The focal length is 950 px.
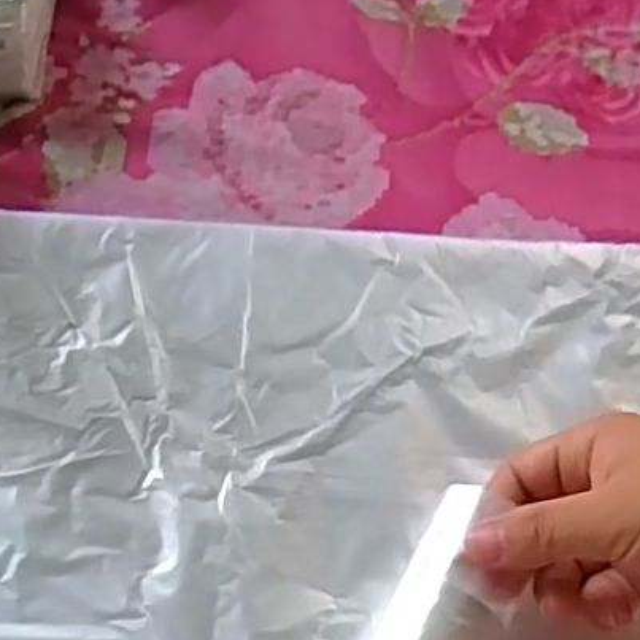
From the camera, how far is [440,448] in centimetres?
37.5

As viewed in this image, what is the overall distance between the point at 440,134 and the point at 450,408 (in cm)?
14.2

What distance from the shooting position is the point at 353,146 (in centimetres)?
45.1

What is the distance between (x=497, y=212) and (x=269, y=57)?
0.443 ft

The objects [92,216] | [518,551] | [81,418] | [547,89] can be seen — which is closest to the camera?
[518,551]

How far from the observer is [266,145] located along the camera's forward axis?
447 millimetres

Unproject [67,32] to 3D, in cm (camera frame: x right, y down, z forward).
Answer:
(-12.5, -14.0, 47.4)

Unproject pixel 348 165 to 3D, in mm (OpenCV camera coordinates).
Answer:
(12, -70, 446)

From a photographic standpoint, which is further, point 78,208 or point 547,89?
point 547,89

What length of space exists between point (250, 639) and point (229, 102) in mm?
250

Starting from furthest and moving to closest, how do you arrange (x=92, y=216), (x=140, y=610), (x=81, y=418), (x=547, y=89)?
(x=547, y=89)
(x=92, y=216)
(x=81, y=418)
(x=140, y=610)

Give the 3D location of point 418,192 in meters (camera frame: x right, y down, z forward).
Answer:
(0.044, -0.057, 0.442)

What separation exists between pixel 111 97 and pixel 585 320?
0.786 ft

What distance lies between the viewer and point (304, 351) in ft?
1.288

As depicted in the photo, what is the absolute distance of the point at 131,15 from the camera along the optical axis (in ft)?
1.576

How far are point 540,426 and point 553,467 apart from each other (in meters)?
0.049

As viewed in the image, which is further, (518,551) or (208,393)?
(208,393)

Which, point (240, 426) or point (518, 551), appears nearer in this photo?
point (518, 551)

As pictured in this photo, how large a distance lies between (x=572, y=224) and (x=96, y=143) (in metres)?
0.220

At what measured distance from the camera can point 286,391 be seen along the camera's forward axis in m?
0.385

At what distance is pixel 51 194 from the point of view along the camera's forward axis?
1.410ft

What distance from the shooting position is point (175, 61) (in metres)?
0.470

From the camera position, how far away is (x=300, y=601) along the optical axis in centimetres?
34.7
